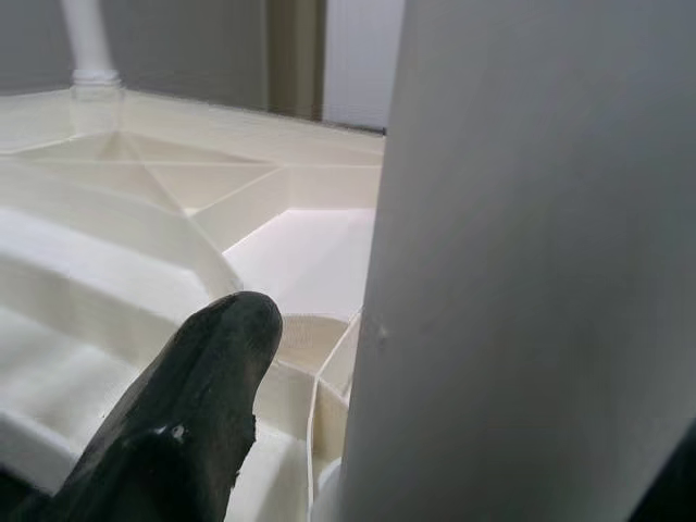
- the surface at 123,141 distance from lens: 0.342 m
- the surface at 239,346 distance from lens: 0.076 m
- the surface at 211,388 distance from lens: 0.065 m
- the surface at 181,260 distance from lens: 0.206 m
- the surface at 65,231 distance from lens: 0.230 m
